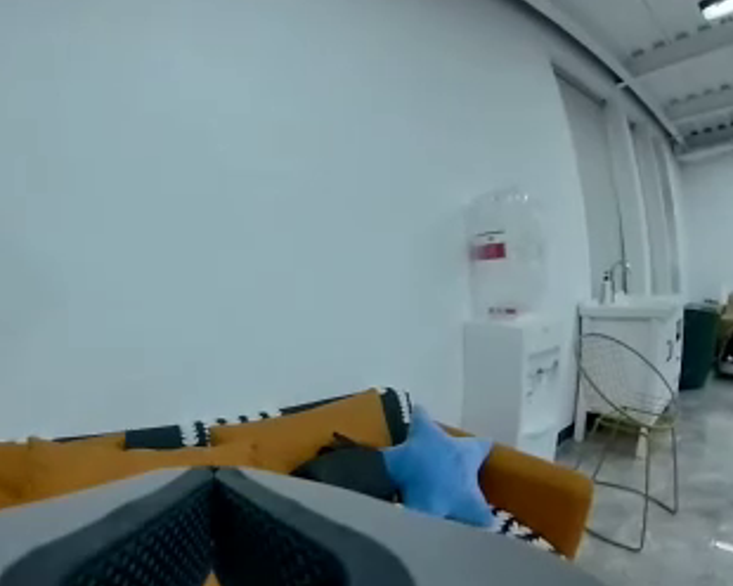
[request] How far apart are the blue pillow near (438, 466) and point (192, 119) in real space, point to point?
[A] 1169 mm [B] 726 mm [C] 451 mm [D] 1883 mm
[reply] A
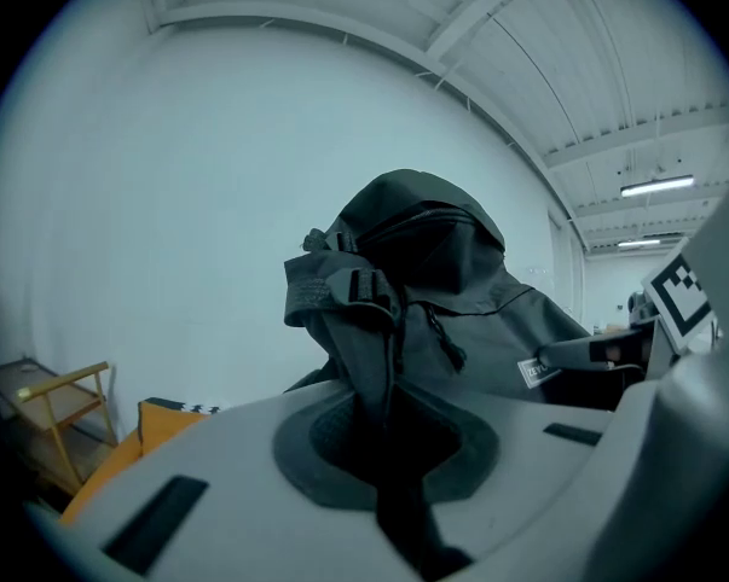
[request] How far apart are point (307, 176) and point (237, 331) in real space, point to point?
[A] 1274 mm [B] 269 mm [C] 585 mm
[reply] C
